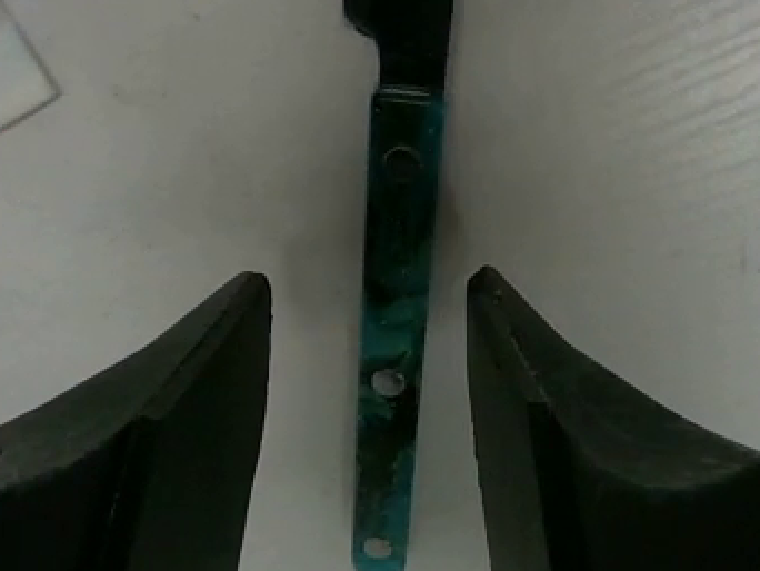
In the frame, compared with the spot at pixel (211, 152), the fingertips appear lower.
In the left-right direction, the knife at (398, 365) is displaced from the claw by 0.005 m to the right.
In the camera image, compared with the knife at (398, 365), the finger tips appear higher.
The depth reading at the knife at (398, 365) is 0.166 m.
